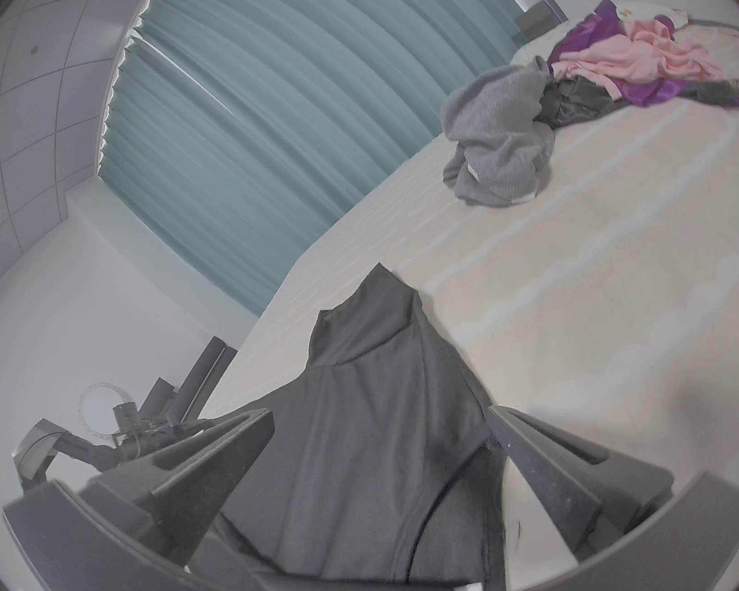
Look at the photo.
Q1. The spot at column 357, row 316 vs the spot at column 208, row 224: is the first one farther from the camera? Yes or no?
A1. No

Q2. how far away is the spot at column 307, row 223 from the camera in this shot
No need to be exact. Answer in a sentence.
A2. The camera's distance to the spot at column 307, row 223 comes out to 69 inches.

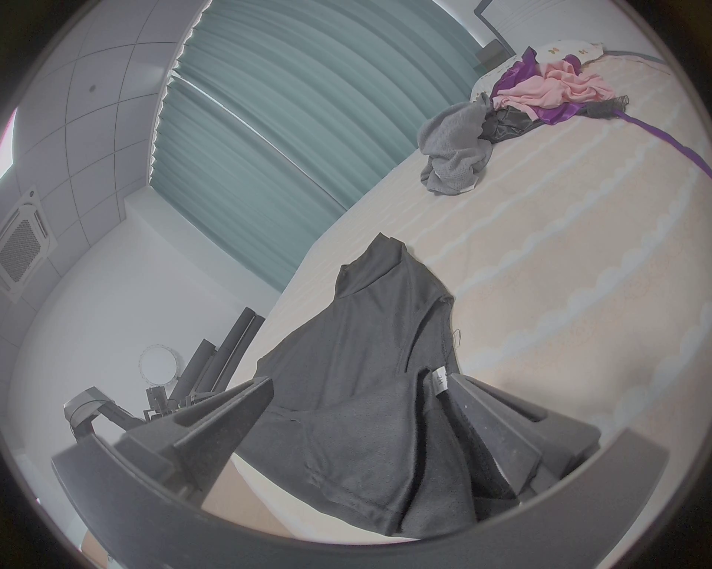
Q3. The spot at column 382, row 107 vs the spot at column 216, row 262: is the first one farther from the camera? Yes or no?
A3. No

Q4. how far away is the spot at column 393, row 312 from the camera in this shot
No need to be exact. Answer in a sentence.
A4. The camera's distance to the spot at column 393, row 312 comes out to 9 inches.

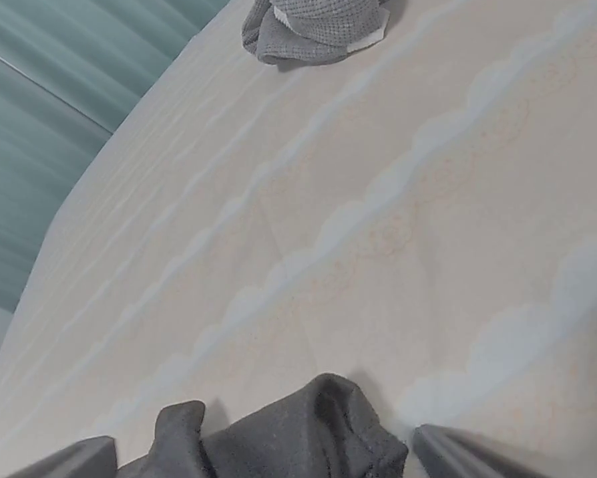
Q5. The spot at column 240, row 25 vs the spot at column 437, row 4: is the first one farther from the camera? Yes or no?
A5. Yes

Q6. how far away is the spot at column 35, row 141 from the camera in this shot
No need to be exact. Answer in a sentence.
A6. The camera's distance to the spot at column 35, row 141 comes out to 53 inches.

